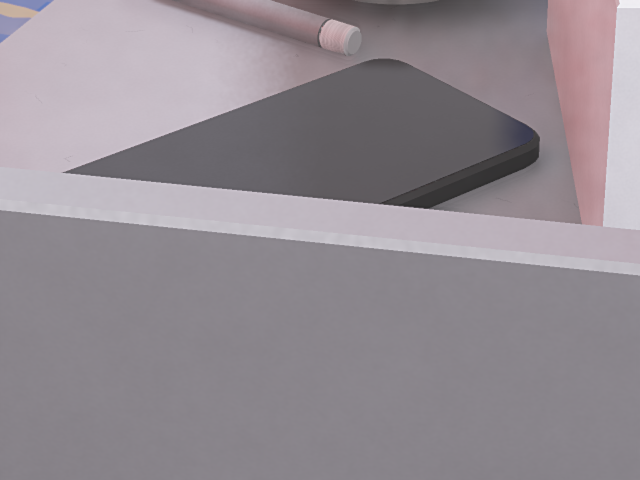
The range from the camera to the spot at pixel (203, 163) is 0.746 m.
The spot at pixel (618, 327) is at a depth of 0.316 m.
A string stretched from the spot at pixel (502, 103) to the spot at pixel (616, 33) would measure 0.152 m.
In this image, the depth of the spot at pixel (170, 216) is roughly 0.319 m.
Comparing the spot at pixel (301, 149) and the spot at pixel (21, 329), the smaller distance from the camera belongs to the spot at pixel (21, 329).
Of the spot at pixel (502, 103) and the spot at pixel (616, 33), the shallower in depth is the spot at pixel (616, 33).
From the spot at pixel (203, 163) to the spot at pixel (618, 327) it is 0.438 m.
